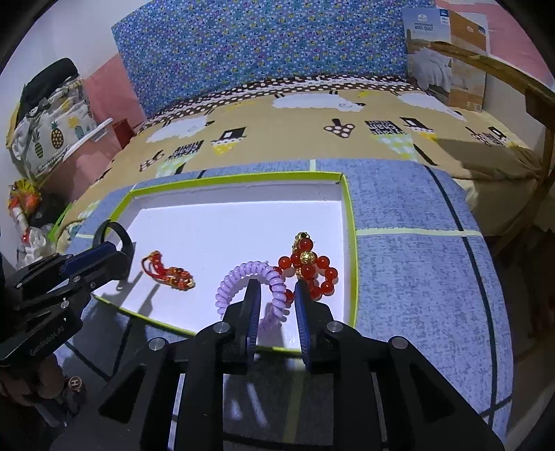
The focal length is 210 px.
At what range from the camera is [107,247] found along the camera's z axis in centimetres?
14.6

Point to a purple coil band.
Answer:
(249, 278)

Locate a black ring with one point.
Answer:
(119, 230)

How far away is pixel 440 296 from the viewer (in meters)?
0.123

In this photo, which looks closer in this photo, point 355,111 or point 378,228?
point 378,228

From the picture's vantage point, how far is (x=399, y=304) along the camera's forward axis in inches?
5.12

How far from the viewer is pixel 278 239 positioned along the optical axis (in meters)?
0.189

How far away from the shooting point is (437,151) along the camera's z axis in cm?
36.1

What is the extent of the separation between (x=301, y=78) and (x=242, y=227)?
3.724ft

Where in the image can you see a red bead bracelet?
[312, 267]

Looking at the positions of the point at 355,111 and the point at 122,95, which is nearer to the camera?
the point at 355,111

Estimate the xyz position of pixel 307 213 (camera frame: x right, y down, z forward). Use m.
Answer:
(0.031, -0.019, 0.203)

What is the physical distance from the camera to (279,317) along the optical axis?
0.132 m

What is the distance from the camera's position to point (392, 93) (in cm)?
71.2

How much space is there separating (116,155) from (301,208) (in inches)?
41.36

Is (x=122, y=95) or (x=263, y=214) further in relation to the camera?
(x=122, y=95)

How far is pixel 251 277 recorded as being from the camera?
0.538 feet

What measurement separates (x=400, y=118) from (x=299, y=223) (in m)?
0.577

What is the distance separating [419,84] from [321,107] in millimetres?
735

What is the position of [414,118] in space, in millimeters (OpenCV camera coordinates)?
(438, -361, 497)
